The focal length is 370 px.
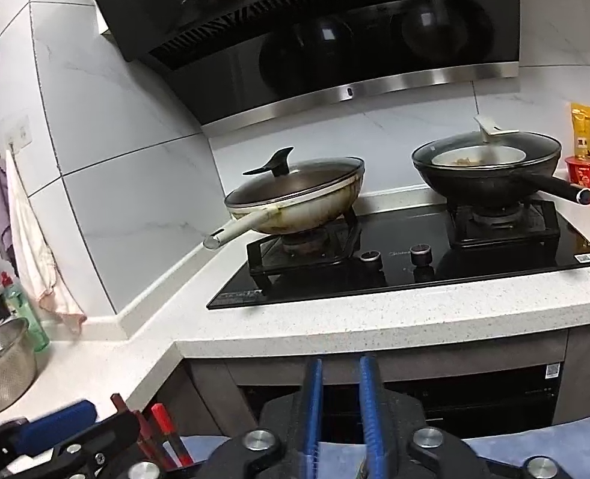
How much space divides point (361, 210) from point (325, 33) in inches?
19.72

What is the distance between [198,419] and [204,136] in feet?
2.68

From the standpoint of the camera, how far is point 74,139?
2.135 ft

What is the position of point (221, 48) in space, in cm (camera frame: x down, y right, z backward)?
(-47.9, -19.3, -83.6)

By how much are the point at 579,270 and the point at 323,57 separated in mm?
732

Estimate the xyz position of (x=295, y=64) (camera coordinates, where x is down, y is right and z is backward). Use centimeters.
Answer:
(-44.0, -1.0, -86.6)

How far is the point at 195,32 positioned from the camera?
2.484ft

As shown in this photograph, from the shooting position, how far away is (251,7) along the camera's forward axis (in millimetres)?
701

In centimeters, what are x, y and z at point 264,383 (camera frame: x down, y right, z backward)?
(26.2, -5.9, -64.7)

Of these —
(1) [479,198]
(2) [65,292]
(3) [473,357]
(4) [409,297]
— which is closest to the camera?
(3) [473,357]

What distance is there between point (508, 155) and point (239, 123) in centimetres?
72.3

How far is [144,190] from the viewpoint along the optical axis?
84.2cm

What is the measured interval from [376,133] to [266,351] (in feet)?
2.22

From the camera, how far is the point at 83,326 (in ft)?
2.42

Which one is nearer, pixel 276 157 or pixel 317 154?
pixel 276 157

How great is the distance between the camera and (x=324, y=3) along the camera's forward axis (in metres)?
0.71

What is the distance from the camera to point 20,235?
644 mm

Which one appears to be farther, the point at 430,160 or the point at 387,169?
the point at 387,169

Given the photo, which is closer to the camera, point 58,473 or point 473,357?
point 58,473

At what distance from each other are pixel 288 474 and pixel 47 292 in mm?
788

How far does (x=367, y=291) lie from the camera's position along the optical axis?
2.052ft

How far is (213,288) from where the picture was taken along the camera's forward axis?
0.84 meters

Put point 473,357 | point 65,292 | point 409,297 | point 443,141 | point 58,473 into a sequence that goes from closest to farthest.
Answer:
1. point 58,473
2. point 473,357
3. point 409,297
4. point 65,292
5. point 443,141
